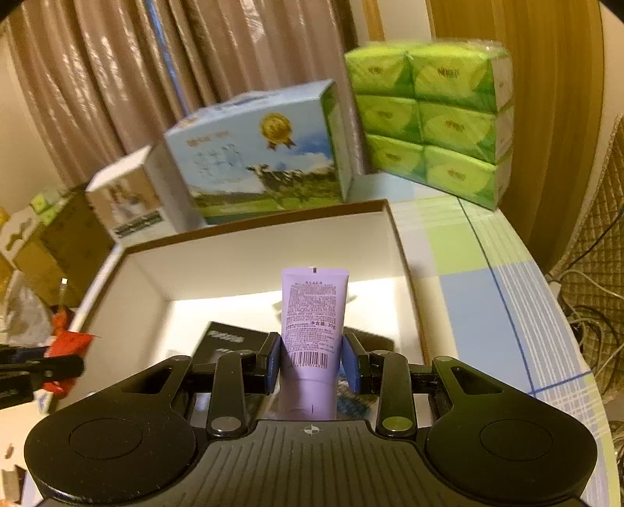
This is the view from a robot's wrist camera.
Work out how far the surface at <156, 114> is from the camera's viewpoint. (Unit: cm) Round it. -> 114 centimetres
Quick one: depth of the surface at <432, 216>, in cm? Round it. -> 43 centimetres
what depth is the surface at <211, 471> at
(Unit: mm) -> 41 millimetres
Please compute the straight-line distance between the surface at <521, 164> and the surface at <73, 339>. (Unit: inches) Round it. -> 32 inches
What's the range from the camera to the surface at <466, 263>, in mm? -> 350 millimetres
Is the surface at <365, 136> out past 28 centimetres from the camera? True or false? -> true
